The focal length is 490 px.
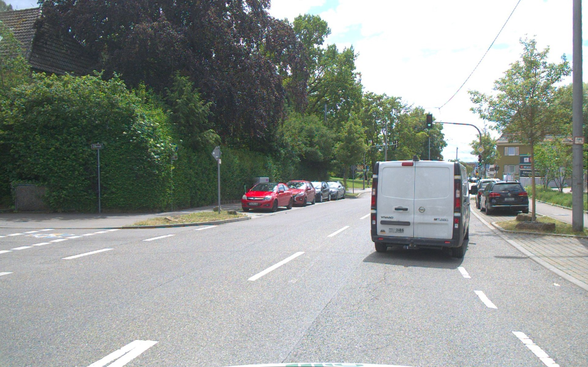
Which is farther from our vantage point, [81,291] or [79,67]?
[79,67]

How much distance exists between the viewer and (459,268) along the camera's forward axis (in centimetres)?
893

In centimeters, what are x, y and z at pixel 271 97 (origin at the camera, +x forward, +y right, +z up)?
(3300, -180, 529)

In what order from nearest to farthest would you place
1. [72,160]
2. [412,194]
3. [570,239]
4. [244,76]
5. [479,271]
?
[479,271]
[412,194]
[570,239]
[72,160]
[244,76]

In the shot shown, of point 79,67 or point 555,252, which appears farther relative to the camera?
point 79,67

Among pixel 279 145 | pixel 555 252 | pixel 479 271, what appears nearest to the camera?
pixel 479 271

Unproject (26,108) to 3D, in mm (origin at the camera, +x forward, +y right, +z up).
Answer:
(19971, -11009, 2768)

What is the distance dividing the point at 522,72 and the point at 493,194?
635 centimetres

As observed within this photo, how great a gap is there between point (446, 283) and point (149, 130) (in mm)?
17746

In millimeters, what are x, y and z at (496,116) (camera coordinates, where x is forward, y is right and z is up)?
(16748, 6705, 2077)

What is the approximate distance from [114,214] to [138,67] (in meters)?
8.77

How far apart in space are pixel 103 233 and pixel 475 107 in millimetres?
12647

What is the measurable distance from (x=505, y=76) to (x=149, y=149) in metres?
14.6

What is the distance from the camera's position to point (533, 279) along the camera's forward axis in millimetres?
7992

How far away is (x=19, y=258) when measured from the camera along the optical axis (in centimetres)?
1051

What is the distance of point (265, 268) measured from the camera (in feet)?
28.0

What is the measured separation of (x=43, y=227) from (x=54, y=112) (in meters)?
5.79

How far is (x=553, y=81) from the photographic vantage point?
16402mm

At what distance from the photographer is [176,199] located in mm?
23465

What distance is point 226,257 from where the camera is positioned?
977 centimetres

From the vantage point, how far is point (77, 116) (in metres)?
20.6

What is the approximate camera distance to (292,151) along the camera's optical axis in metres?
39.5

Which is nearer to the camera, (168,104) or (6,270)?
(6,270)
